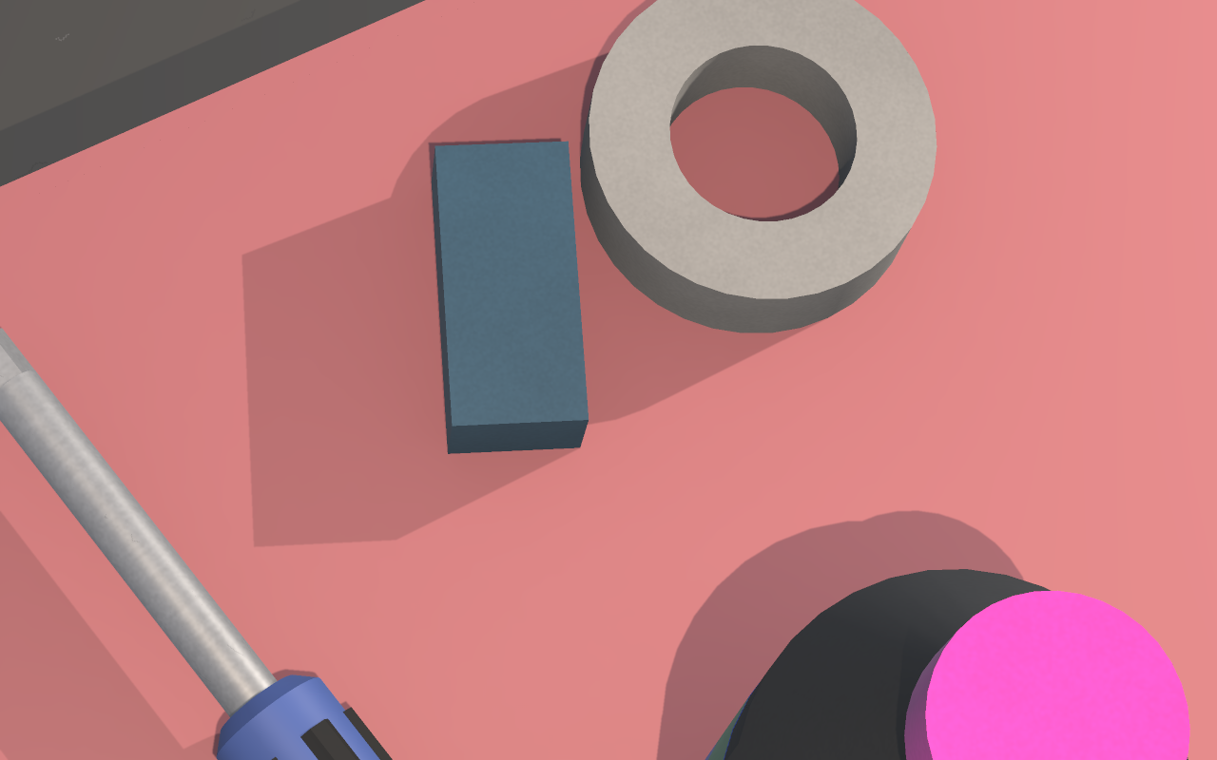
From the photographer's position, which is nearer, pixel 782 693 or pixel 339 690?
pixel 782 693

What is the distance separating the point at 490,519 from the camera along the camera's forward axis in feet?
1.721

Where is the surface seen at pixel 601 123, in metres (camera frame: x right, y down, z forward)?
(-0.001, -0.043, 0.526)

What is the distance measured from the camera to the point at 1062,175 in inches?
21.73

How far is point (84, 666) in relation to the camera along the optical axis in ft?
1.677

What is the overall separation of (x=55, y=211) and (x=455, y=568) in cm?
9.2

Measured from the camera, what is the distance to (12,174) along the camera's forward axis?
2.772 feet

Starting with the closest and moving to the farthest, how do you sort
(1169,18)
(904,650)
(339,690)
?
(904,650) → (339,690) → (1169,18)

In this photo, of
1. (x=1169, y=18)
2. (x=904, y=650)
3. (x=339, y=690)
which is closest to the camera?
(x=904, y=650)

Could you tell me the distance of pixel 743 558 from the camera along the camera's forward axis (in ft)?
1.727

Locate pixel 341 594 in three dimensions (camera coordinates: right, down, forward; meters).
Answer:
(-0.044, 0.036, 0.518)

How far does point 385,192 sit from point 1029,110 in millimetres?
115

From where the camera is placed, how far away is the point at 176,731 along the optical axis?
20.06 inches

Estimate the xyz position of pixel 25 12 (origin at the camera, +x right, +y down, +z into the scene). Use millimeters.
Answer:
(-160, -101, 859)

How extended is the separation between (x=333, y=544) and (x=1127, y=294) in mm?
145

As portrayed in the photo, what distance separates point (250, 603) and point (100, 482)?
0.033m

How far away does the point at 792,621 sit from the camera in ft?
1.719

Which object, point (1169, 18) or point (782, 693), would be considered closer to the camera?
point (782, 693)

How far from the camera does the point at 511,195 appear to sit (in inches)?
20.60

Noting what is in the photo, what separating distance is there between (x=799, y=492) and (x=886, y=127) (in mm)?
64

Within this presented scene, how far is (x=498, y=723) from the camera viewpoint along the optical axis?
0.515 meters

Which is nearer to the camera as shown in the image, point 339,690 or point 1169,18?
point 339,690

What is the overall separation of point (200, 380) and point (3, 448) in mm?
35
